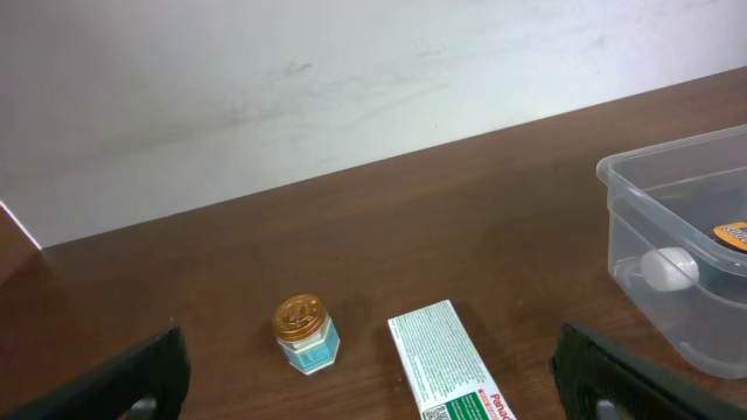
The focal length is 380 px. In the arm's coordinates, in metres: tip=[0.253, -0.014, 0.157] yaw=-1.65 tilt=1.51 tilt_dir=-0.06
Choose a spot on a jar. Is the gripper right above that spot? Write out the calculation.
Jar: pixel (306, 334)
Going straight down, the gripper lands: below the picture
Error right in the picture: about -0.078 m
Error up in the picture: about 0.128 m
Picture right, in the arm's axes = (cos(yaw), sin(yaw)) = (cos(-1.65), sin(-1.65)) = (-0.079, -0.997)
Picture up, in the arm's axes = (-sin(yaw), cos(yaw)) = (0.997, -0.079)
Move = error right * picture right + error up * picture up = -0.078 * (-0.079, -0.997) + 0.128 * (0.997, -0.079) = (0.134, 0.068) m
New position = tip + move = (0.253, -0.014) + (0.134, 0.068) = (0.387, 0.054) m
Distance to move = sqrt(0.134^2 + 0.068^2) = 0.150 m
Lined up (within 0.02 m)? 0.150 >= 0.02, so no
